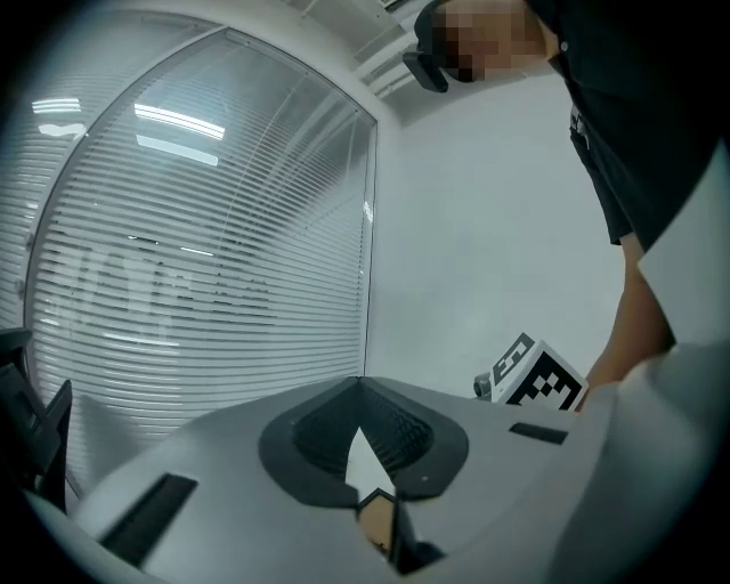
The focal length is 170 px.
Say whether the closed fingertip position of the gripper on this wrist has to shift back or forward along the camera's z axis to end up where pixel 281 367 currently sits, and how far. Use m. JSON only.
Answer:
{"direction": "forward", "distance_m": 0.347}

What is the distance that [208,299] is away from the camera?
34.2 cm

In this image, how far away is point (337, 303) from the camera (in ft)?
2.095

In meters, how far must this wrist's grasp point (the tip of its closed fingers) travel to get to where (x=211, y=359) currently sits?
0.463

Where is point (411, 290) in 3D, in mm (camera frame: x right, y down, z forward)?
(207, -6, 733)

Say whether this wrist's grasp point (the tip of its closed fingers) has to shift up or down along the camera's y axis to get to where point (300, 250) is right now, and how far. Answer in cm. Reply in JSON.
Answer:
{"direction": "up", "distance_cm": 18.9}

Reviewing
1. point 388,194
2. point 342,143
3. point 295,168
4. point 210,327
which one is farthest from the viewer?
point 388,194

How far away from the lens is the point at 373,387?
8.8 cm

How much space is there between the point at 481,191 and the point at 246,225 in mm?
934

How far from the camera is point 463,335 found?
1.973ft

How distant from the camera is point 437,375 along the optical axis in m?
0.623

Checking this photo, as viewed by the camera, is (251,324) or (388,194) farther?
(388,194)

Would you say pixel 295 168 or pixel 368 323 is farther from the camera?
pixel 368 323

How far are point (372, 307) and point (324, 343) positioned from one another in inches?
12.31

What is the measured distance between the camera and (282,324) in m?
0.477

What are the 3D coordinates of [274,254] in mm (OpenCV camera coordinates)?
(-265, -110, 473)

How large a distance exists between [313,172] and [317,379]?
0.758 meters

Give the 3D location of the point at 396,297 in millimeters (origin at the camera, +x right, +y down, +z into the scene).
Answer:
(147, 25, 762)

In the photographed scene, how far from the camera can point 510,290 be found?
53.2cm

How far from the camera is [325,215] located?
617mm

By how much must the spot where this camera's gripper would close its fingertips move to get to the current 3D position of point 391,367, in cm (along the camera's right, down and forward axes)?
(11.7, 28.5, 61.1)

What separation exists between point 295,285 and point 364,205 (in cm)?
53.7

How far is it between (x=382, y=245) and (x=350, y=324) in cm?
42.1

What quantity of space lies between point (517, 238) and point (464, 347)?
0.482 m

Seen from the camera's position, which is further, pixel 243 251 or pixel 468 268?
pixel 468 268

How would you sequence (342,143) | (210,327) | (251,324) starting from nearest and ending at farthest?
(210,327) < (251,324) < (342,143)

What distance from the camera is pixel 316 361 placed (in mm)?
543
